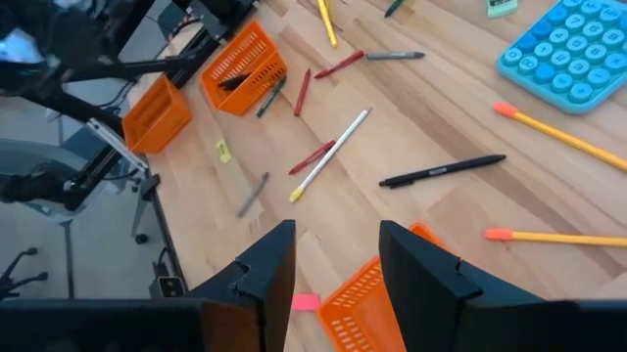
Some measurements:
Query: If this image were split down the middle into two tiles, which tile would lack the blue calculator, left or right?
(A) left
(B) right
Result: (A) left
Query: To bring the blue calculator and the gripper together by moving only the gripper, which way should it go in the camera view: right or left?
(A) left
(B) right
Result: (B) right
